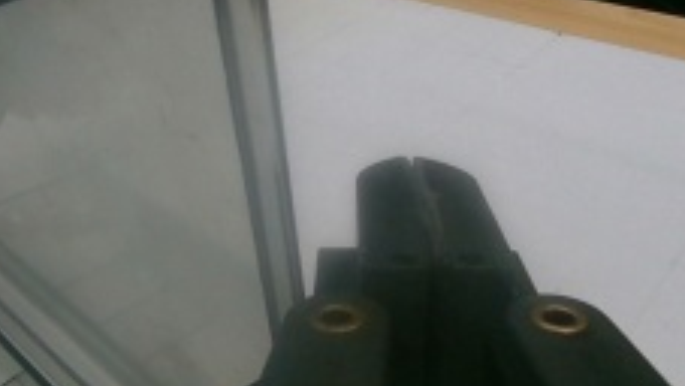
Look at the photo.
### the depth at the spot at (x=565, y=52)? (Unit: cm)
about 36.4 cm

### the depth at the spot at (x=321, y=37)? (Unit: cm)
about 41.0 cm

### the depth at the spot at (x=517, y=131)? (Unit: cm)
about 30.6 cm

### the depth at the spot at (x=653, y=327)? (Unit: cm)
about 21.0 cm

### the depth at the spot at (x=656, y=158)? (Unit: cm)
about 28.0 cm

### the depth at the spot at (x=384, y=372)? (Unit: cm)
about 6.4 cm

